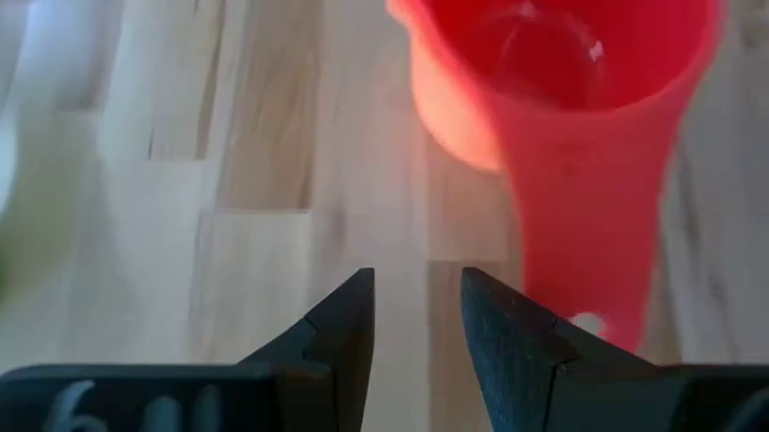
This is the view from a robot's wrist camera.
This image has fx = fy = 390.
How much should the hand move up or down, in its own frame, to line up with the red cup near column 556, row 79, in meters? Up by 0.06 meters
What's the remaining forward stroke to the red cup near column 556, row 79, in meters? Around 0.07 meters
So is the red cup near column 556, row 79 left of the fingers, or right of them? Right
